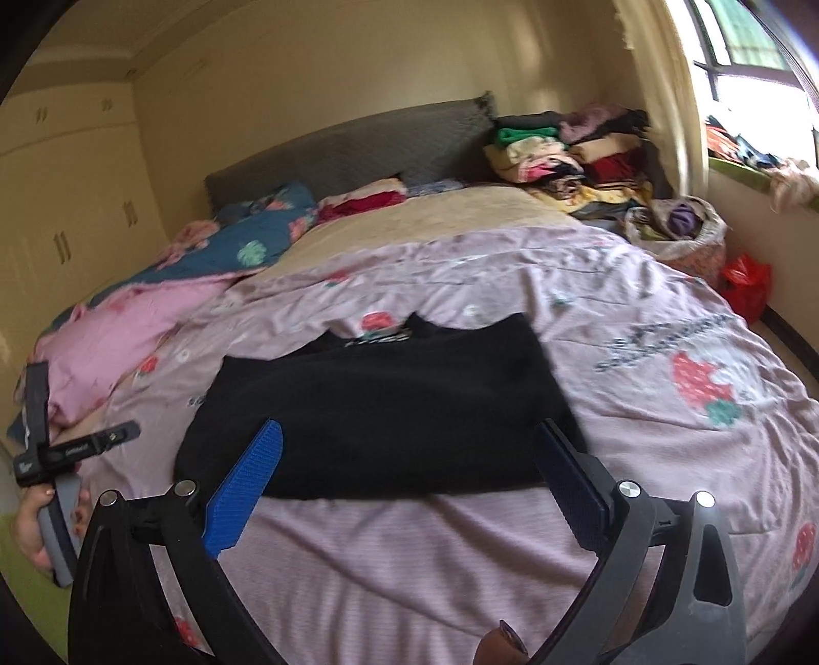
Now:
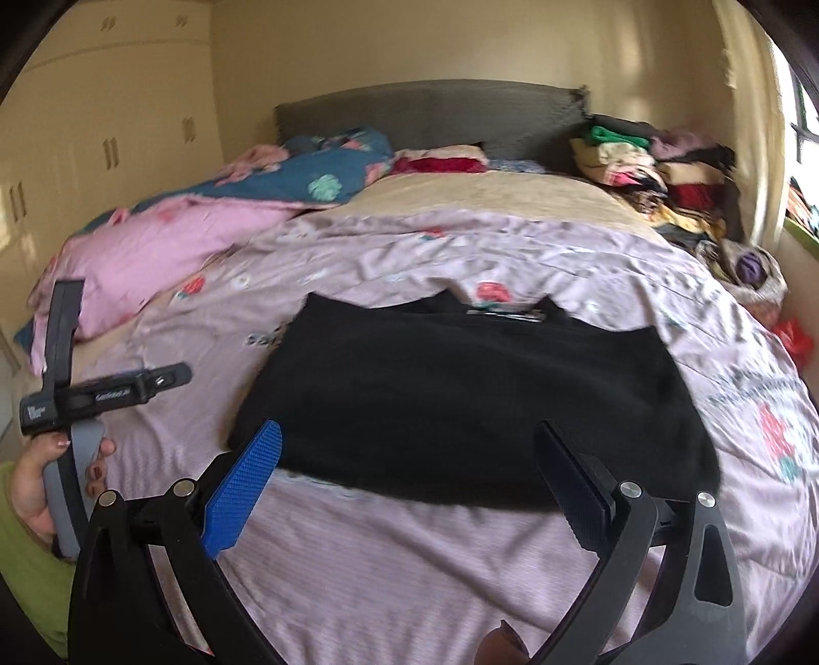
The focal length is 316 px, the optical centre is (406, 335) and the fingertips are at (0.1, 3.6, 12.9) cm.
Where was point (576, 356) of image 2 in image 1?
[432, 362]
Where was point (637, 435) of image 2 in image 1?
[481, 422]
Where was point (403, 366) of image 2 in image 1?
[284, 399]
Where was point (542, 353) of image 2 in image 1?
[402, 366]
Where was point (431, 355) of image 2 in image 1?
[306, 387]
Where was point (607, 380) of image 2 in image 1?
[460, 378]
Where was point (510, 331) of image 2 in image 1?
[377, 353]
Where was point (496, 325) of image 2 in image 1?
[365, 351]
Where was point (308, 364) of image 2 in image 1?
[222, 411]
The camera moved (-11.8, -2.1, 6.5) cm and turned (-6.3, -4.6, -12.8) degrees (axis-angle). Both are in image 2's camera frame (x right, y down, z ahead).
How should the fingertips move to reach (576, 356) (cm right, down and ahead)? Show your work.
Same point in image 1: (432, 362)
Lens distortion: too large to triangulate
Depth ≈ 29.3 cm
Right of the camera ≈ 17.6 cm
Down from the camera ≈ 2.1 cm
From the fingertips = (right, down, depth) − fingertips = (17.6, 2.1, 29.3) − (0.1, 3.6, 12.9) = (17.5, -1.5, 16.4) cm
Would closing now pinch that exact spot? no
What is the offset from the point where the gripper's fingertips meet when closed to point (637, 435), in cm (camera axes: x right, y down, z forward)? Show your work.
Same point in image 1: (481, 422)
Lens distortion: too large to triangulate
Depth ≈ 20.2 cm
Right of the camera ≈ 19.4 cm
Down from the camera ≈ 8.3 cm
From the fingertips = (right, down, depth) − fingertips = (19.4, 8.3, 20.2) − (0.1, 3.6, 12.9) = (19.3, 4.7, 7.3) cm
Would closing now pinch that exact spot? no
